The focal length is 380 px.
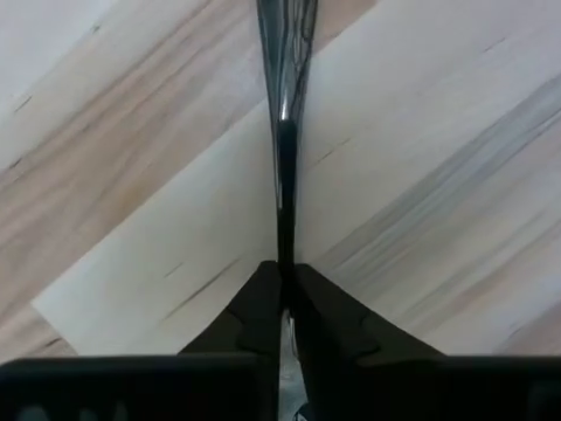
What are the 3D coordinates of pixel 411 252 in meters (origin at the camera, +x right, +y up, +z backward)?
(0.034, -0.011, -0.101)

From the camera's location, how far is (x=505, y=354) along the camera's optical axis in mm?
107

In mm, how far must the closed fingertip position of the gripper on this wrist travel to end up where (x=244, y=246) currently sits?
19

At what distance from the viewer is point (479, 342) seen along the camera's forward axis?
4.17 inches

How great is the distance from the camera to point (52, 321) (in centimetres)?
10.2

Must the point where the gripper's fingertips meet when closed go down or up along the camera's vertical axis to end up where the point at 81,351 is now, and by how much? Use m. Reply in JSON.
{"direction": "down", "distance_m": 0.020}

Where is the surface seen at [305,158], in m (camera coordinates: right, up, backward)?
(0.006, 0.013, -0.096)

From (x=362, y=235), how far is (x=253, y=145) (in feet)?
0.120

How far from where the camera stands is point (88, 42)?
0.089 m

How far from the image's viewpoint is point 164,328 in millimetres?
103

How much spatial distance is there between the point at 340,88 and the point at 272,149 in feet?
0.072

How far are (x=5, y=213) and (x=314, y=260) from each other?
8.4cm

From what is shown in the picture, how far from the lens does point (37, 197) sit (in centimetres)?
9.5

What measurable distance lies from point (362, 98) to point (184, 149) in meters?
0.046

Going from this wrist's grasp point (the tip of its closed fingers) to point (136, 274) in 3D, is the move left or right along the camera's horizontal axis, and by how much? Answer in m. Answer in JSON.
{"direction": "left", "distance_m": 0.041}

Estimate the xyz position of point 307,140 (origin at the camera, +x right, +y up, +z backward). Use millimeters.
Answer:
(7, 17, -95)

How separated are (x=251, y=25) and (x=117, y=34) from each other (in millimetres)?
33

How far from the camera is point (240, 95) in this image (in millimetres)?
93

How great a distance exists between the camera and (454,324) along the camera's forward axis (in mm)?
105

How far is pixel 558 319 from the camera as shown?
0.346ft

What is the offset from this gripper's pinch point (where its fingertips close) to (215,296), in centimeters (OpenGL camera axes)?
(-1.9, -0.3, 0.8)

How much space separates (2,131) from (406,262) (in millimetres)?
110
